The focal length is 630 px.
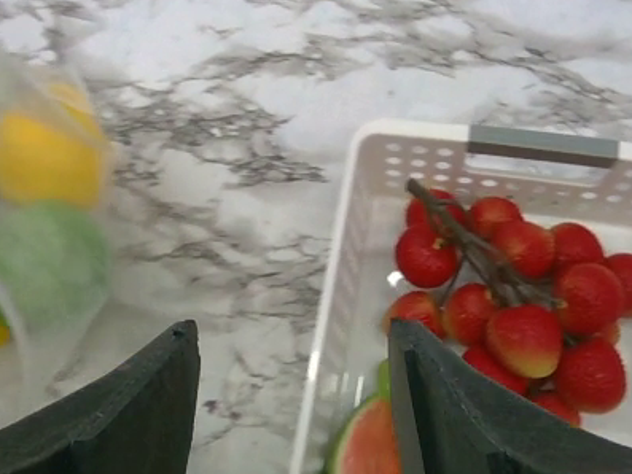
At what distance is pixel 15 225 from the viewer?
326 millimetres

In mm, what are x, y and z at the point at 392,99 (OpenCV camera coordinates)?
(55, -100, 455)

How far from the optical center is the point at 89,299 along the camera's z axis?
35.8cm

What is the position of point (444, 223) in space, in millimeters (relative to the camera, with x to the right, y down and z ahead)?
(72, -7, 347)

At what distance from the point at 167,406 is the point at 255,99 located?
376 mm

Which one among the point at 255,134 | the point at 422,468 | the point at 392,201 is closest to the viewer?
the point at 422,468

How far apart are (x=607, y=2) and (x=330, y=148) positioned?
0.764ft

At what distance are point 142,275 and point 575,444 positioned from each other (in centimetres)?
39.1

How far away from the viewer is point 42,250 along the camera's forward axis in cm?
32.7

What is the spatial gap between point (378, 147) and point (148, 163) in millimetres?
186

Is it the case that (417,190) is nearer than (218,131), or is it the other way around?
(417,190)

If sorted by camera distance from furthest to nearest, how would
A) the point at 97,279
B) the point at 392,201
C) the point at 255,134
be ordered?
the point at 255,134 → the point at 392,201 → the point at 97,279

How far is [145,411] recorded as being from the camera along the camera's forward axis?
3.97 inches

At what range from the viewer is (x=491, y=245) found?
0.332m

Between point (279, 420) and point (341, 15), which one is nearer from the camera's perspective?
point (279, 420)

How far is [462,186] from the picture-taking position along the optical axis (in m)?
0.393

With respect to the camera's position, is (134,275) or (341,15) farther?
(341,15)

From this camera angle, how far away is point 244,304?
418 millimetres

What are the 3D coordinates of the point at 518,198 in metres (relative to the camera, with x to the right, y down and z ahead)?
(0.127, -0.024, 0.393)

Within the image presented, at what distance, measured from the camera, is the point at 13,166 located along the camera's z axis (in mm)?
333

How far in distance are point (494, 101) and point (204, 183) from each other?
21.5cm

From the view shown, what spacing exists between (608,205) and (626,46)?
5.59 inches

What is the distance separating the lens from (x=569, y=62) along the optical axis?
17.60 inches
